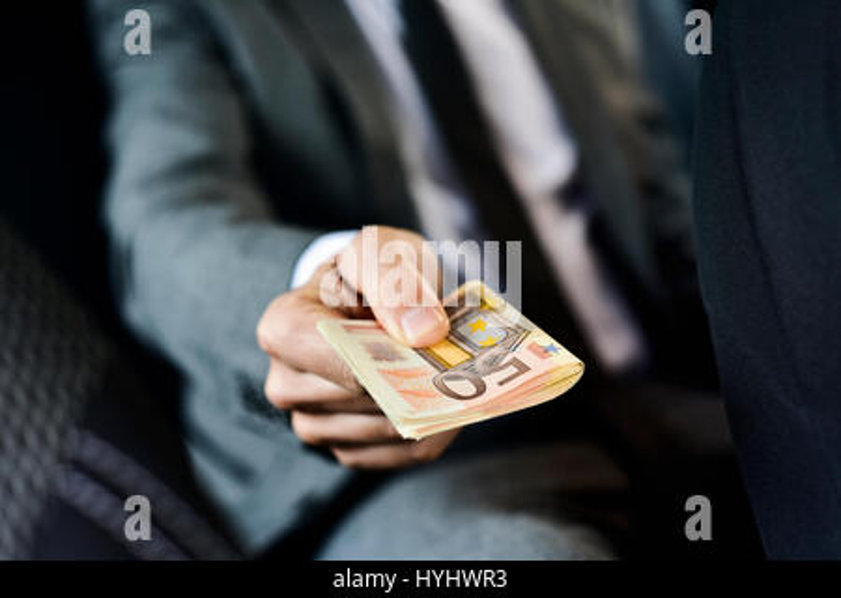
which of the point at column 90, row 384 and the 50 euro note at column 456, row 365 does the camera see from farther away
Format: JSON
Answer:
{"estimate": "point at column 90, row 384"}
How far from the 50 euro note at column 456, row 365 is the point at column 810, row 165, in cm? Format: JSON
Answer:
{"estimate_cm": 15.2}
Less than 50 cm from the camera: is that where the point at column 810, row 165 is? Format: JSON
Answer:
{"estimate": true}
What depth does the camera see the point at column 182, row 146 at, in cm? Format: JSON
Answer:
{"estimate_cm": 64.1}
